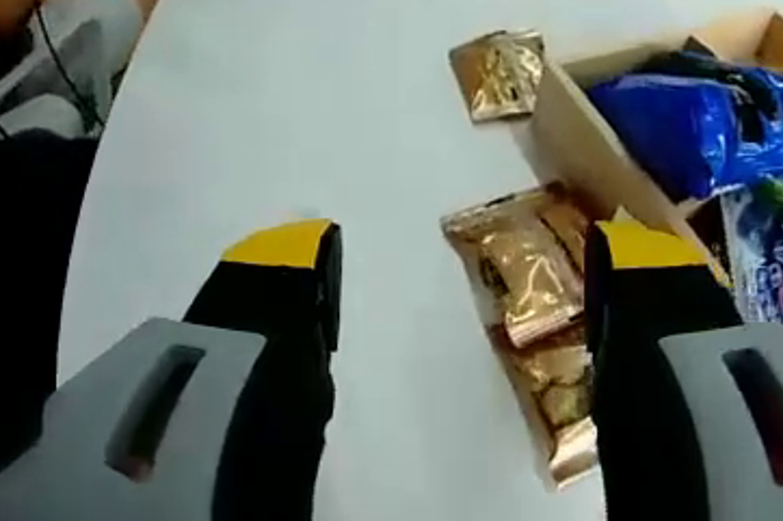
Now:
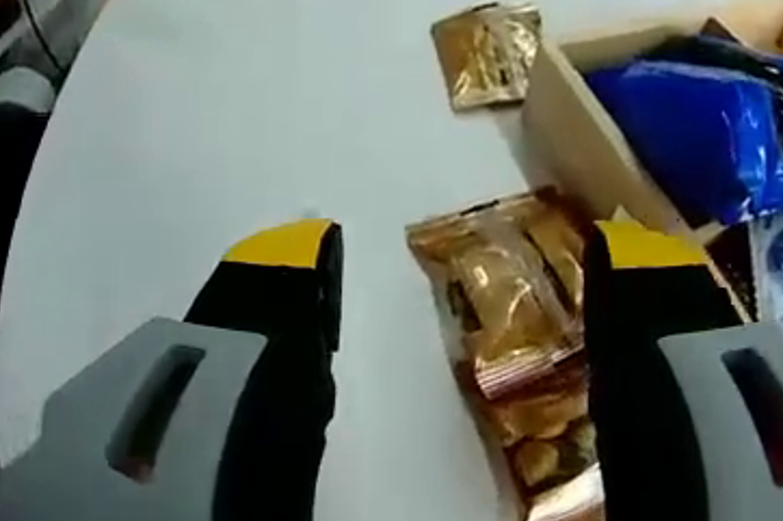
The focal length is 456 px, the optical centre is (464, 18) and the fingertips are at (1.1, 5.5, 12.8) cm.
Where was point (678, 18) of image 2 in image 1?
[662, 37]
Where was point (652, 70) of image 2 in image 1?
[639, 82]
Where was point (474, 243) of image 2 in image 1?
[498, 227]
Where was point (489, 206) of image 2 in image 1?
[508, 199]
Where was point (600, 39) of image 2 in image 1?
[595, 58]
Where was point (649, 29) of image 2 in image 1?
[637, 47]
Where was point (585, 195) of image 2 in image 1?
[588, 188]
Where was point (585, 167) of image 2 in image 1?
[588, 166]
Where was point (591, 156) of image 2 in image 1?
[593, 156]
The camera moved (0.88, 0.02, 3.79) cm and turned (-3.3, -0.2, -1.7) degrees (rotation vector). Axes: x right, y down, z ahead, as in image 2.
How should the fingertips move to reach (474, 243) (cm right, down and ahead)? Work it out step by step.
In image 1: (498, 227)
Lens distortion: significant, but it mostly cancels in the depth
Without the rotation = (498, 227) rotated by (3.3, 0.2, 1.7) degrees = (493, 197)
Shift in y = 197 − 243 = -46 px
Pixels from centre = 197 − 18 = 179 px
Depth = (focal length × move down − pixels from centre × move ahead) ÷ shift = (456 × 0.02 − 179 × 3.79) ÷ (-46) = (9.12 − 678.41) ÷ (-46) = -669.29 ÷ (-46) = 14.5 cm
Right of the camera ≈ 0.4 cm
Down from the camera ≈ 7.8 cm
Offset = (right, down, depth) − fingertips = (0.4, 7.8, 14.5) − (1.1, 5.5, 12.8) = (-0.7, 2.3, 1.7) cm
Between the fingers? no
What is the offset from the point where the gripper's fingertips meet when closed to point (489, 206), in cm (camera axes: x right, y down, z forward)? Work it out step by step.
In image 1: (508, 199)
Lens distortion: small
Without the rotation = (508, 199) rotated by (3.3, 0.2, 1.7) degrees = (504, 171)
Shift in y = 171 − 206 = -35 px
Pixels from centre = 171 − 18 = 153 px
Depth = (focal length × move down − pixels from centre × move ahead) ÷ shift = (456 × 0.02 − 153 × 3.79) ÷ (-35) = (9.12 − 579.87) ÷ (-35) = -570.75 ÷ (-35) = 16.3 cm
Right of the camera ≈ 1.0 cm
Down from the camera ≈ 7.2 cm
Offset = (right, down, depth) − fingertips = (1.0, 7.2, 16.3) − (1.1, 5.5, 12.8) = (-0.1, 1.7, 3.5) cm
Between the fingers? no
